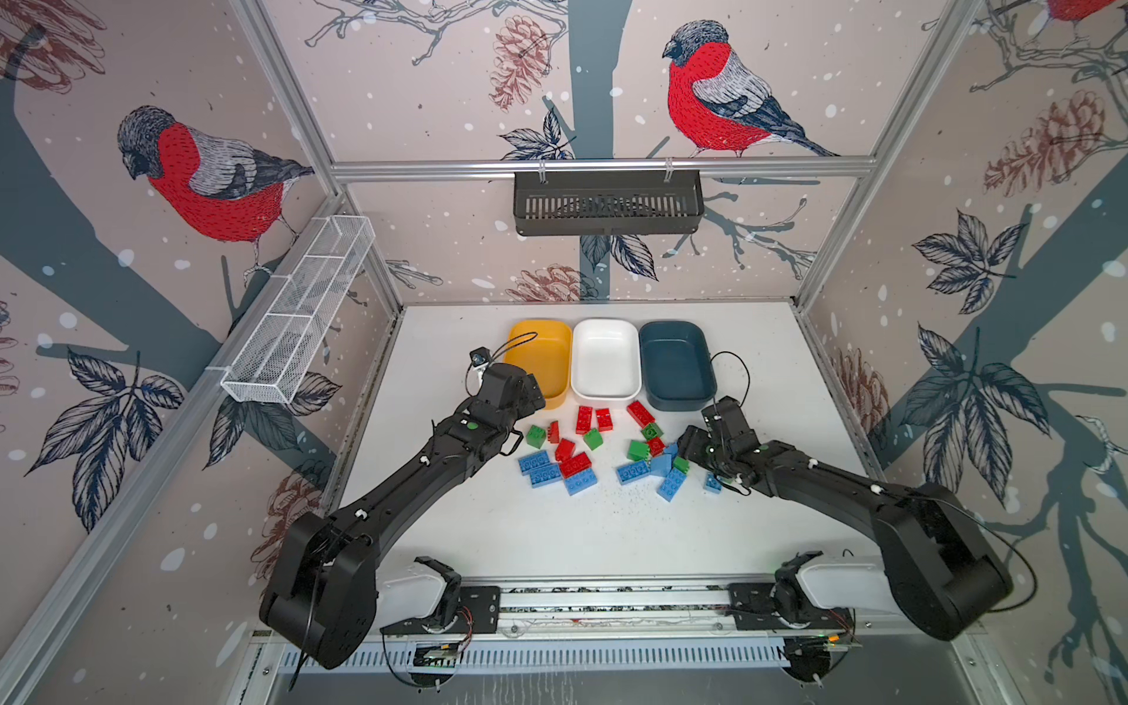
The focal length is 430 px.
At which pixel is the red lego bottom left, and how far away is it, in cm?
(579, 463), 90.8 cm
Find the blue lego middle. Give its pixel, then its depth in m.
(628, 473), 0.892 m
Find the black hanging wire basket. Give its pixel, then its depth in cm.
(559, 203), 108.2 cm
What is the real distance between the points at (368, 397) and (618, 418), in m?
0.641
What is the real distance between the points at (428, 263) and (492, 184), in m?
0.310
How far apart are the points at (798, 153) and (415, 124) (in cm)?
83.2
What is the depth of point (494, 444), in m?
0.624
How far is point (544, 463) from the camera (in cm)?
91.3
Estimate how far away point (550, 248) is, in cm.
114.1
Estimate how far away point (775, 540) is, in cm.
82.8
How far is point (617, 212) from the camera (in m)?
1.075
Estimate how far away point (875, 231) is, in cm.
101.0
